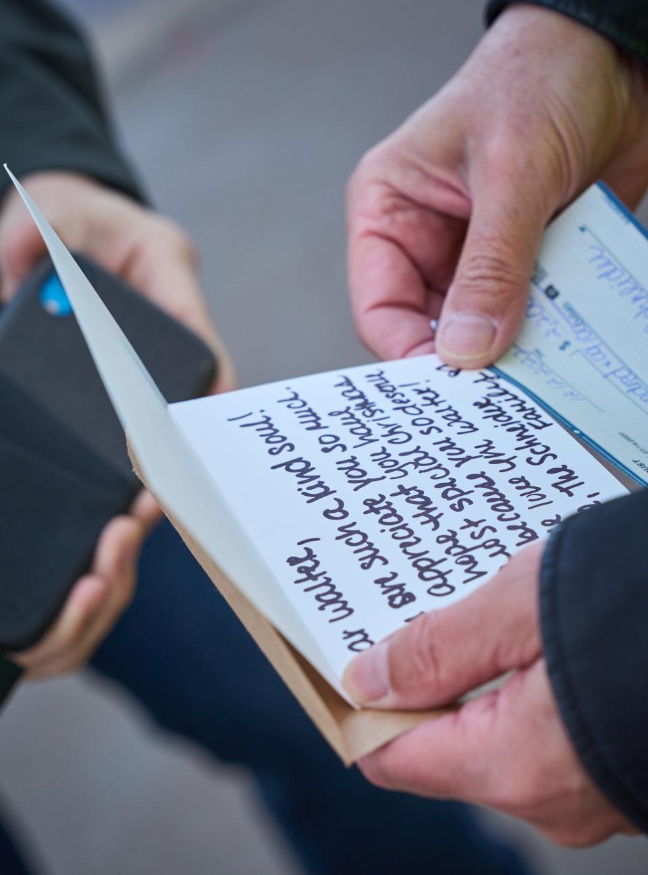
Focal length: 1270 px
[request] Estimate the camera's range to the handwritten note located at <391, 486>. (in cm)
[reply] 36
